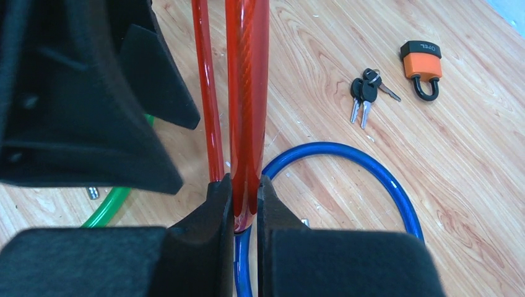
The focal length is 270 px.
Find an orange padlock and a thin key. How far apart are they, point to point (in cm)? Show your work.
Orange padlock: pixel (420, 52), depth ≈ 31.2 cm
Thin key: pixel (356, 85), depth ≈ 29.2 cm
Offset in the image plane ≈ 9.4 cm
Depth offset = 31.2 - 29.2 = 2.0 cm
Distance = sqrt(offset in the image plane^2 + depth offset^2) = sqrt(9.4^2 + 2.0^2) = 9.6 cm
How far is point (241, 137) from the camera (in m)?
0.091
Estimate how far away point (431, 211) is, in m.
0.267
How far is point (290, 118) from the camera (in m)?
0.267
